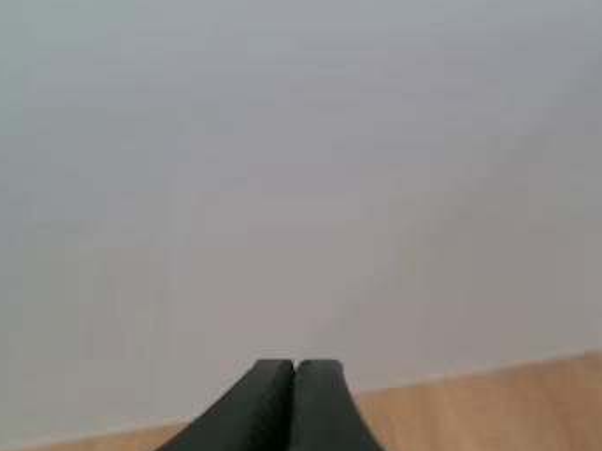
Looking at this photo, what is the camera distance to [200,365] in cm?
56.0

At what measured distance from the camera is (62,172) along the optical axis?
1.619 feet

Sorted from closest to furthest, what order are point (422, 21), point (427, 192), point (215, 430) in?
point (215, 430), point (422, 21), point (427, 192)

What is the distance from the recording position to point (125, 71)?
465 millimetres

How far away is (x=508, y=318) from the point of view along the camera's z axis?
1.786 ft

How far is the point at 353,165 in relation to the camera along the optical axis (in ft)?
1.614

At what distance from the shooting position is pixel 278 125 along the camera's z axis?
0.480 m

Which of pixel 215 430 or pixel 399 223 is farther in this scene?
pixel 399 223

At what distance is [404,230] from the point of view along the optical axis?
514 mm

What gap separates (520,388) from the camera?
0.529 m

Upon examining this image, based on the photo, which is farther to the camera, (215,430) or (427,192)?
(427,192)

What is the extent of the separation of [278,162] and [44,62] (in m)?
0.166

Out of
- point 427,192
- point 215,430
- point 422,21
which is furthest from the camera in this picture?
point 427,192

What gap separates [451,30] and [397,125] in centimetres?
7.5

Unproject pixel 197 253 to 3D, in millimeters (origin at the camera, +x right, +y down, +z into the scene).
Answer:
(-76, 21, 519)

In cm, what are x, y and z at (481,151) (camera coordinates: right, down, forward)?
(13.2, -5.4, 48.9)

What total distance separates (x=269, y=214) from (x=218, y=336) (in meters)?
0.112

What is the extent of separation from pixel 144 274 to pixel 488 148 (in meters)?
0.272

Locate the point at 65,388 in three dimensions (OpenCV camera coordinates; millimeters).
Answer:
(-186, 130, 567)

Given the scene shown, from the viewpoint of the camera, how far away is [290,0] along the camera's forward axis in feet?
1.464

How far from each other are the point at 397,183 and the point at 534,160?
0.339ft

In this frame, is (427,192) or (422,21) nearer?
(422,21)

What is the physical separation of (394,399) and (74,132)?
31.4cm
